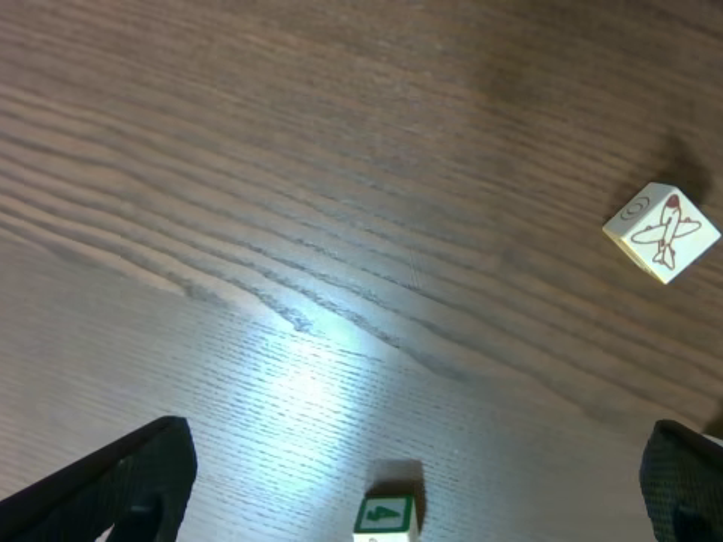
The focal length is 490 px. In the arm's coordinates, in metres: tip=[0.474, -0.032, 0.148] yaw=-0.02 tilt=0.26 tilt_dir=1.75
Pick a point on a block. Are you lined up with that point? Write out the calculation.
Block: pixel (661, 232)
Spot straight below the gripper: (428, 275)
Gap right in the picture ≈ 0.098 m
Gap up in the picture ≈ 0.027 m
Picture right, in the arm's axes = (cos(yaw), sin(yaw)) = (cos(-0.02), sin(-0.02)) = (1.000, -0.020)
Picture up, in the arm's axes = (-sin(yaw), cos(yaw)) = (0.020, 1.000)
Move = gap right * picture right + gap up * picture up = 0.098 * (1.000, -0.020) + 0.027 * (0.020, 1.000) = (0.099, 0.025) m
New position = tip + move = (0.474, -0.032) + (0.099, 0.025) = (0.573, -0.007) m
Length of the move = sqrt(0.099^2 + 0.025^2) = 0.102 m
Lined up (within 0.02 m)? 0.102 >= 0.02, so no
